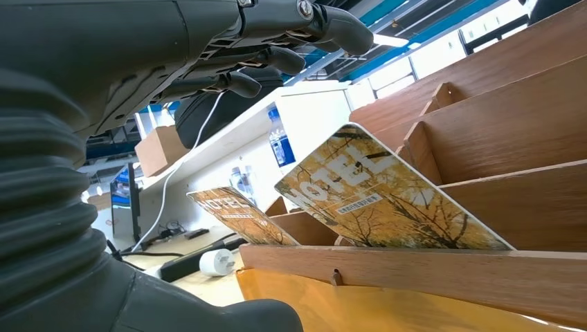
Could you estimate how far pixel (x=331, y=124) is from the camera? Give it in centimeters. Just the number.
55.3
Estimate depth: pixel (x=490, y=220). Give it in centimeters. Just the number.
9.8
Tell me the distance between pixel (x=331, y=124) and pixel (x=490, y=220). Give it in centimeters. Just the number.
46.6
